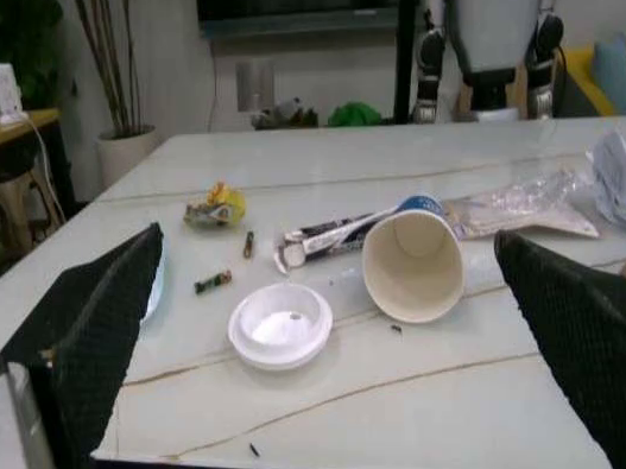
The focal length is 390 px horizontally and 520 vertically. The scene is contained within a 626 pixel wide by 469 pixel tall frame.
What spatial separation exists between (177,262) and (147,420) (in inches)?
7.95

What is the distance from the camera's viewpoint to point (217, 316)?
1.257 ft

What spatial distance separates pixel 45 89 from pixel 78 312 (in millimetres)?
2876

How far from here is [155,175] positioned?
2.394 feet

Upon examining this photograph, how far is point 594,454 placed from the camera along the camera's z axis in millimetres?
264

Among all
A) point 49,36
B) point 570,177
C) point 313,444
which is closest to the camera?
point 313,444

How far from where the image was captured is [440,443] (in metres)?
0.27

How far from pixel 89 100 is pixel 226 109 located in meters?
0.99

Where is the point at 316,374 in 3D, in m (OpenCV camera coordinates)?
(0.002, 0.088, 0.322)

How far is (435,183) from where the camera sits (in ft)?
2.13

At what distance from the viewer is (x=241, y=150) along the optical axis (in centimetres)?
84.5

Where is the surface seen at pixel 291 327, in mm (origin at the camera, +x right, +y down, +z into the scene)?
(-21, 65, 360)

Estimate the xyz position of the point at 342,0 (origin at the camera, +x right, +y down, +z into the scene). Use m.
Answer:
(0.172, -1.050, 2.281)

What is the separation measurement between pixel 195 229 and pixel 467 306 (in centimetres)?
36.1

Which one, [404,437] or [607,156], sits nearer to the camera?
[404,437]

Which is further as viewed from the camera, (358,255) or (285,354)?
(358,255)

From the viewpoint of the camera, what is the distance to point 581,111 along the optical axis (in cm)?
211.1

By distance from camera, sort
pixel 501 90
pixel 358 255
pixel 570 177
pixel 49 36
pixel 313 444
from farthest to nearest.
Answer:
pixel 49 36 > pixel 501 90 > pixel 570 177 > pixel 358 255 > pixel 313 444

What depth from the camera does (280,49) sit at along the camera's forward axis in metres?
2.45

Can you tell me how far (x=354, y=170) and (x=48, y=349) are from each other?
26.25 inches

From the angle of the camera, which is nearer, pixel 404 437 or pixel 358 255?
pixel 404 437

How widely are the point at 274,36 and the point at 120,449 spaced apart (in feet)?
7.95

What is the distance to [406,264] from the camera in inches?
14.81
